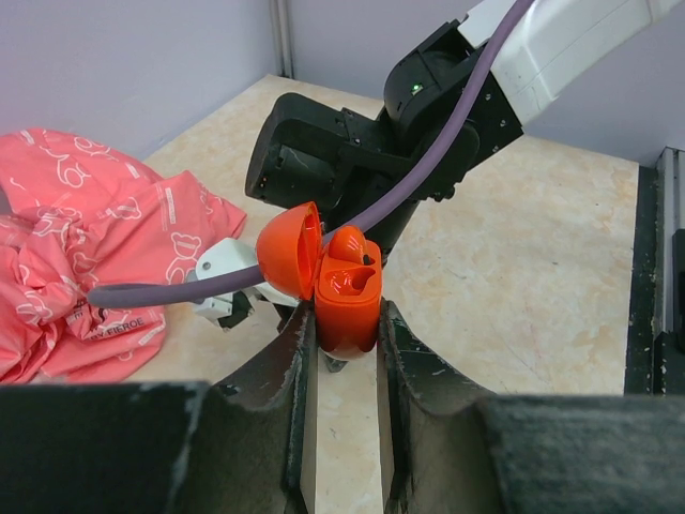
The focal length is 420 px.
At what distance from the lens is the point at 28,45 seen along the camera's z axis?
1.582 feet

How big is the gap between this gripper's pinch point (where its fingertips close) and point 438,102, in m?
0.142

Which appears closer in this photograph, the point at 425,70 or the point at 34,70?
the point at 425,70

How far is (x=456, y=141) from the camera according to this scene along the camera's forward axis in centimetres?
22.9

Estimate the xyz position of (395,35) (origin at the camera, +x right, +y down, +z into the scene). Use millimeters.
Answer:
(86, -404, 756)

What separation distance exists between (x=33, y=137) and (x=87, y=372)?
0.967 feet

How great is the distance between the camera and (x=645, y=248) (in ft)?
1.749

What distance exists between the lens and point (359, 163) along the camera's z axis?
0.848 ft

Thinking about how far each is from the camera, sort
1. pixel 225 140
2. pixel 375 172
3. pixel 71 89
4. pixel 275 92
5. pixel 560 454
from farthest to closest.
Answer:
1. pixel 275 92
2. pixel 225 140
3. pixel 71 89
4. pixel 375 172
5. pixel 560 454

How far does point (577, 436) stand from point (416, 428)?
0.112 feet

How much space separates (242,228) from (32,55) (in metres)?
0.314

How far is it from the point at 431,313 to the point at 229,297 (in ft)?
0.838

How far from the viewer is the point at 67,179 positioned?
18.66 inches

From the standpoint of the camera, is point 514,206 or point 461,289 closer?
point 461,289

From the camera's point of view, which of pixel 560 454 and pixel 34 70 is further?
pixel 34 70

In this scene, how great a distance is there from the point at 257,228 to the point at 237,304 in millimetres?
286

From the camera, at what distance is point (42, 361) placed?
390 millimetres

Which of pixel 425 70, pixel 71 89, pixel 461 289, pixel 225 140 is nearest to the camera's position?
pixel 425 70

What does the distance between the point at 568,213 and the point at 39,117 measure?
2.301 feet

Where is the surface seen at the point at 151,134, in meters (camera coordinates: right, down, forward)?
(-0.319, -0.200, 0.673)

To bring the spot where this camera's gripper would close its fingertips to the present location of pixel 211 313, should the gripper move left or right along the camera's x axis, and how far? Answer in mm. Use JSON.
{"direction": "left", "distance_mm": 90}

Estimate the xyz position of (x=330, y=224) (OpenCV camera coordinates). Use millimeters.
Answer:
(-13, -24, 303)

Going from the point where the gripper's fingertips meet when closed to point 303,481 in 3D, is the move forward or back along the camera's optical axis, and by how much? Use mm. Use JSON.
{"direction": "back", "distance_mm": 51}

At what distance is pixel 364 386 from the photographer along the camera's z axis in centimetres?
40.2

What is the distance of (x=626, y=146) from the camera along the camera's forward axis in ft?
2.273

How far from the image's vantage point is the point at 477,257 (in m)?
0.516

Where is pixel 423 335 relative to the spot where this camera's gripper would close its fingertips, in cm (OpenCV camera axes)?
(7.8, 6.3, 29.1)
